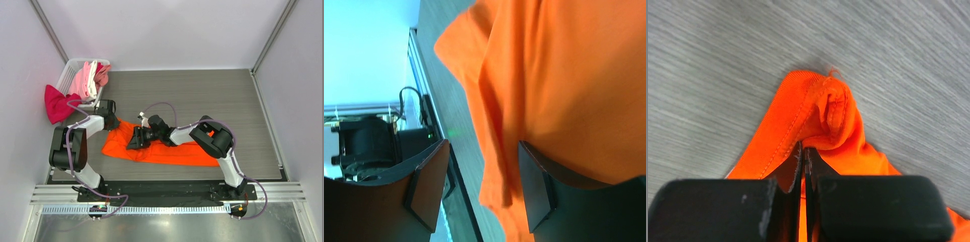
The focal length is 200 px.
I need to know which of the spot at (396, 63) and the orange shirt at (550, 75) is farther from the camera.
(A) the orange shirt at (550, 75) (B) the spot at (396, 63)
B
Could you check which is nearer to the camera, the spot at (415, 19) or the spot at (409, 170)?
(A) the spot at (415, 19) (B) the spot at (409, 170)
B
Depth reading at the spot at (459, 83)?
(A) 12 cm (B) 25 cm
B
So how far away from us is the spot at (462, 193) in this picture?
(A) 29 cm (B) 55 cm
A
How far off is the spot at (482, 43) from whoever took this picture?
(A) 8 cm (B) 17 cm
B
Work out how far the spot at (483, 222) is from the camera's viewpoint.
(A) 23 cm (B) 41 cm (C) 13 cm (D) 74 cm
A
Between the orange shirt at (550, 75) and the spot at (482, 43), what's the distance?
(A) 7 cm (B) 3 cm (C) 35 cm (D) 16 cm
A
